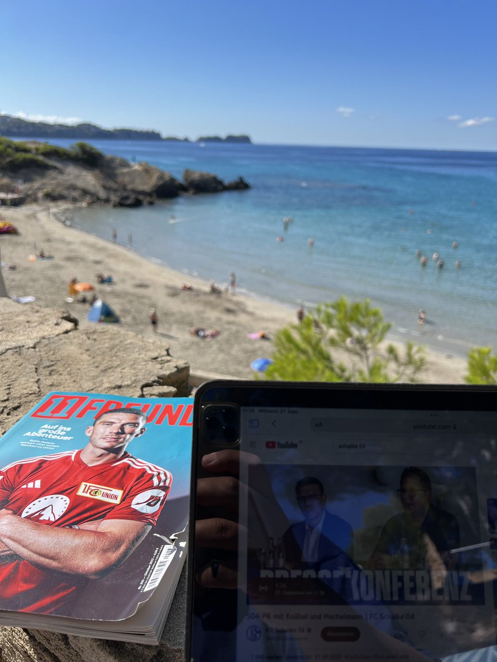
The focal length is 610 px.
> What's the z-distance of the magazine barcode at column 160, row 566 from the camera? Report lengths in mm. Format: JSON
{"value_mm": 593}
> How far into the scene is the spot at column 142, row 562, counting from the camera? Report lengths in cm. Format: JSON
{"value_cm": 59}
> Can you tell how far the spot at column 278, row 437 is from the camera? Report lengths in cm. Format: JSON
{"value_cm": 57}
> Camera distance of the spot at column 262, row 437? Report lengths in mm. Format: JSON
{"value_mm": 569}
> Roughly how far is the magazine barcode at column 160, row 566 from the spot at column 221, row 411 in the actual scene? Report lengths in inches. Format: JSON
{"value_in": 7}
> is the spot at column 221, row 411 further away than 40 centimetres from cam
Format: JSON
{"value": true}
